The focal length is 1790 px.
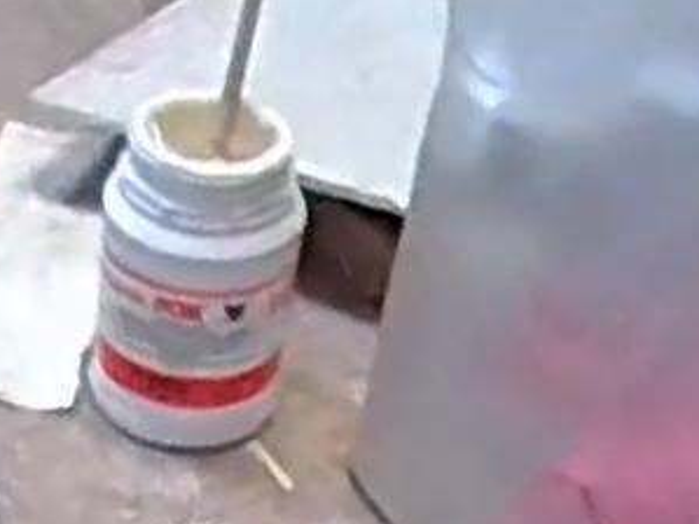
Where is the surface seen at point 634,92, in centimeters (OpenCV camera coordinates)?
(8.8, -5.3, 57.5)

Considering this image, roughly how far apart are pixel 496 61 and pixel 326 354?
20.9 cm

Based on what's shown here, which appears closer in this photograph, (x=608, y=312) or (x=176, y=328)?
(x=608, y=312)

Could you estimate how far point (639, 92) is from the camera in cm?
57.3

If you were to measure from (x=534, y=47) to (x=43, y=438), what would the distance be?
26.2 cm

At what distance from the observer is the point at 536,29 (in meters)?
0.609

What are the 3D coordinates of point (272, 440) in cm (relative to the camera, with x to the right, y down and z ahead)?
(-3.2, 7.5, 74.4)

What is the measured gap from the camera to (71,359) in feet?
2.508

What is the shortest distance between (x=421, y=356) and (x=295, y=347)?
0.457 ft

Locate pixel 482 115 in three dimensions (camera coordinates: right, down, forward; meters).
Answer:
(0.045, -0.049, 0.617)

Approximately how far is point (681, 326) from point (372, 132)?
286 millimetres

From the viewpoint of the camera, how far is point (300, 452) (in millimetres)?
742

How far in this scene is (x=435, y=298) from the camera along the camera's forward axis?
2.110 feet

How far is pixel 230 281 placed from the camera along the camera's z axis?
0.691 metres

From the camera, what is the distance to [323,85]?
883 mm

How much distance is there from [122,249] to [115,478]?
9.3 centimetres

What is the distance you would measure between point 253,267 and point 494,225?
116mm

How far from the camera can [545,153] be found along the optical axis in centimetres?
60.0

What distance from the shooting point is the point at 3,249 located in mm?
814
